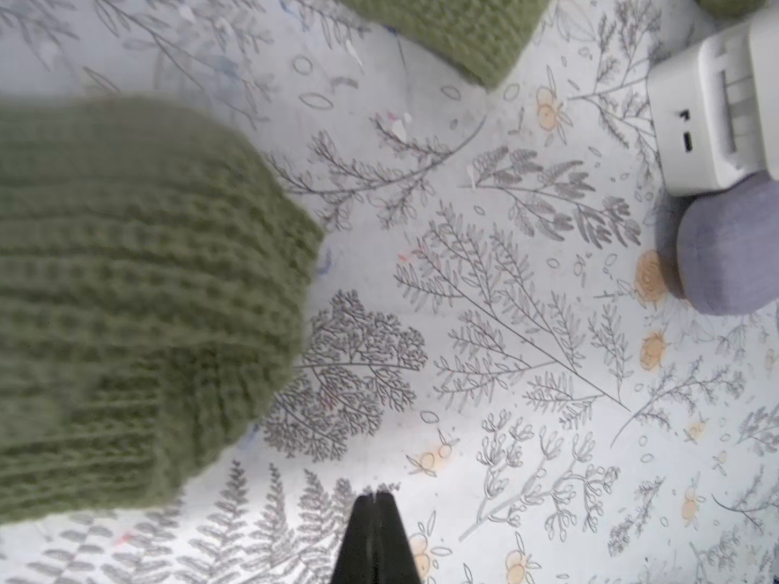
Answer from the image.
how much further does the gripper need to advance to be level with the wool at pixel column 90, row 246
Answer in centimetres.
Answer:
Around 0.6 cm to go.
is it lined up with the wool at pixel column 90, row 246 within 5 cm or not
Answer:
Nope
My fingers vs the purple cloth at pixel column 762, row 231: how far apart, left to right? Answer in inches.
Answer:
Best guess: 7.3 in right.
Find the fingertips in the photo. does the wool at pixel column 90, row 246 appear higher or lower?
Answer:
The wool at pixel column 90, row 246 is higher in the photo.
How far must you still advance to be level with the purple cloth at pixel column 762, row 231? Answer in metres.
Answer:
Around 0.108 m forward.
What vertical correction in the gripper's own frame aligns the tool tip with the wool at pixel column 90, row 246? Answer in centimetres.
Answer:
It's 6.6 cm up.
